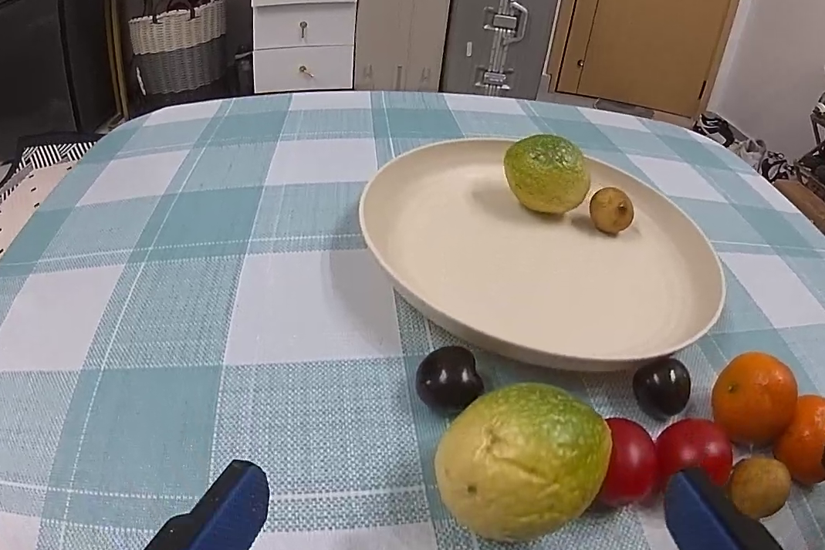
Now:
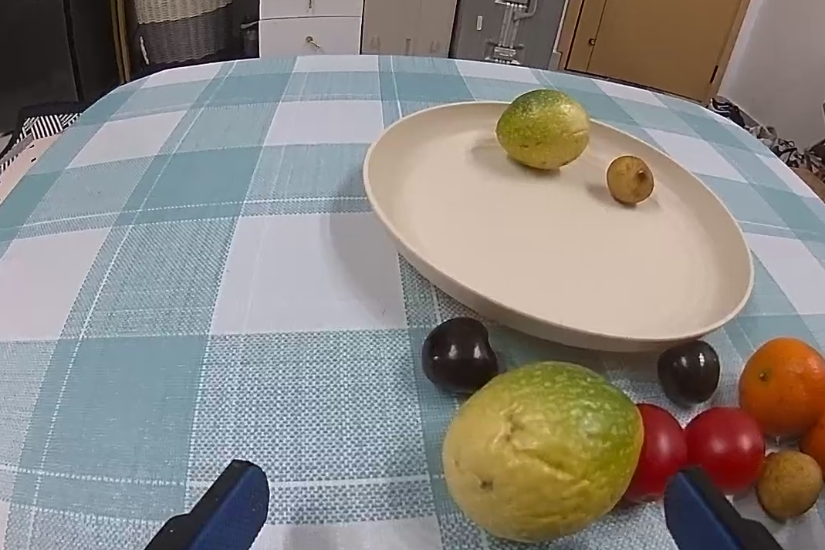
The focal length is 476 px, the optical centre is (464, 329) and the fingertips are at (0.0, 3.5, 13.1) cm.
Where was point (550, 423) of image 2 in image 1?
[524, 435]
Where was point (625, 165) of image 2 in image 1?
[607, 197]
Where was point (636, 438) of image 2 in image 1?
[603, 447]
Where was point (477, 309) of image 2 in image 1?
[465, 338]
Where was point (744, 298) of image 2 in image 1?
[715, 316]
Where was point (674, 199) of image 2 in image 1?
[652, 226]
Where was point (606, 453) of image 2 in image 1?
[574, 460]
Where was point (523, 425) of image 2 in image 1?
[501, 437]
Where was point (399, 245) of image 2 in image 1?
[393, 281]
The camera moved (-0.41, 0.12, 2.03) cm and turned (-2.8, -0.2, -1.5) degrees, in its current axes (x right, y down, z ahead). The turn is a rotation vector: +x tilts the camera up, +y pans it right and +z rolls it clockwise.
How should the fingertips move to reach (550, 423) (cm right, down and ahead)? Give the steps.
Match in image 1: (524, 435)
Lens distortion: small
Corrected for the turn = (524, 435) rotated by (2.8, 0.2, 1.5) degrees = (523, 412)
Shift in x = 523 - 550 = -27 px
Pixels from centre = 523 - 464 = 59 px
Depth = (focal length · move right - pixels from centre · move ahead) / shift = (476 · (-0.41) - 59 · 2.03) / (-27) = (-195.16 - 119.77) / (-27) = -314.93 / (-27) = 11.7 cm
Right of the camera = (x - centre x) · depth / focal length = (550 - 464) · 11.7 / 476 = 2.1 cm
Down from the camera = (y - centre y) · depth / focal length = (423 - 329) · 11.7 / 476 = 2.3 cm
Offset = (right, down, depth) - fingertips = (2.1, 2.3, 11.7) - (0.0, 3.5, 13.1) = (2.1, -1.2, -1.4) cm
Between the fingers? maybe
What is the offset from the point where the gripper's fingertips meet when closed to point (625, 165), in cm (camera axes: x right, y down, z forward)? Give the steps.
Match in image 1: (607, 197)
Lens distortion: too large to triangulate
Depth ≈ 26.3 cm
Right of the camera ≈ 9.7 cm
Down from the camera ≈ -9.9 cm
Offset = (right, down, depth) - fingertips = (9.7, -9.9, 26.3) - (0.0, 3.5, 13.1) = (9.7, -13.4, 13.2) cm
Between the fingers? no
